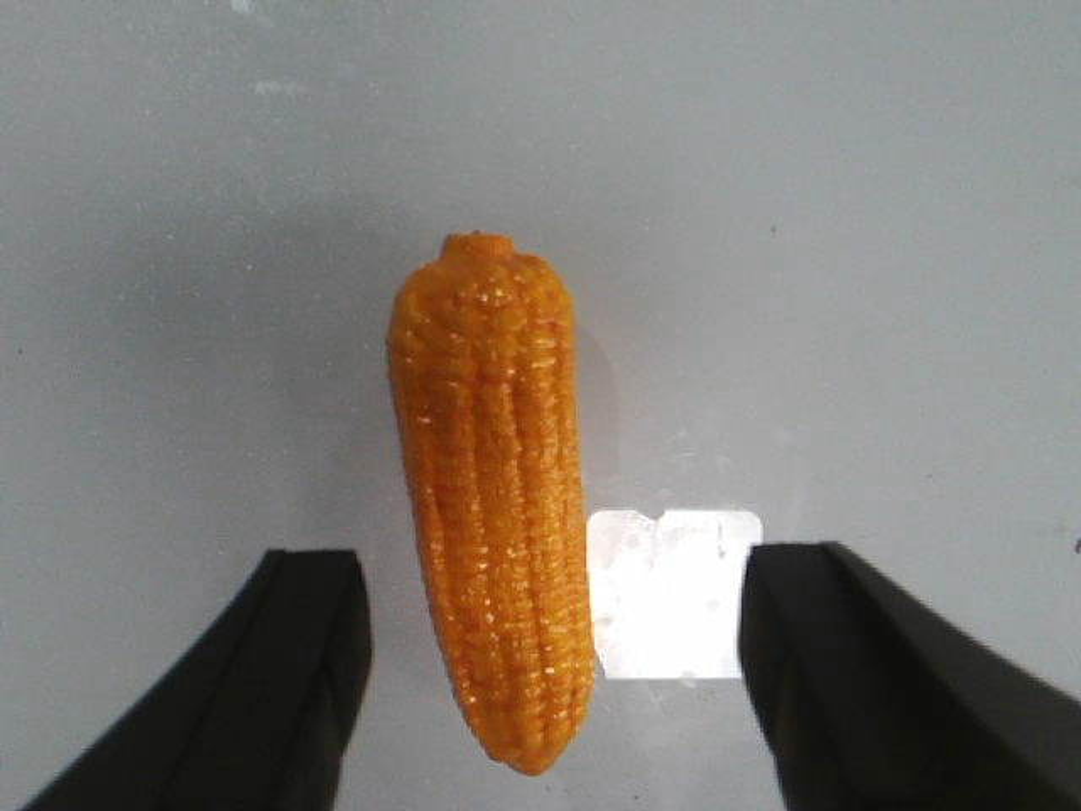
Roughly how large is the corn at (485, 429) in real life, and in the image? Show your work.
True span ≈ 12.9 cm
Endpoints: (474, 232), (506, 761)
Apparent span = sqrt((506 - 474)^2 + (761 - 232)^2) = 530 px
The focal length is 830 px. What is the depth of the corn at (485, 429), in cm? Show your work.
Depth = focal length * true span / apparent span = 830 * 12.9 / 530 = 20.2 cm
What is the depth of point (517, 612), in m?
0.195
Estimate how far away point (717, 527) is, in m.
0.236
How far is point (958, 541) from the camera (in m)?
0.238
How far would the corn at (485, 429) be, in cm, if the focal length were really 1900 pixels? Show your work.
Depth = focal length * true span / apparent span = 1900 * 12.9 / 530 = 46.2 cm
